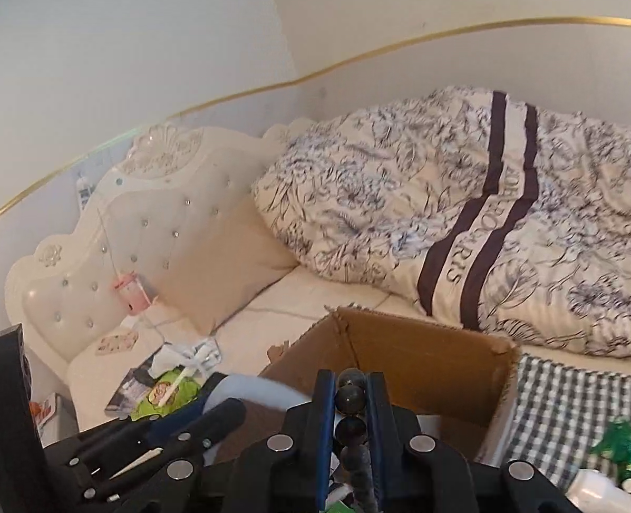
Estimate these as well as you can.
### 700 mm — is the spot at pixel (133, 167) closer than that to the camera? Answer yes or no.
No

### Along the viewing direction, how far away is the spot at pixel (554, 76)? Roughly is fine.
It's 717 mm away.

### From this vantage point, how far off is the spot at pixel (86, 180)? Roughly is fine.
Estimated at 932 mm.

### Which is closer to the camera if you compare the spot at pixel (550, 183) and the spot at pixel (232, 193)?
The spot at pixel (550, 183) is nearer.

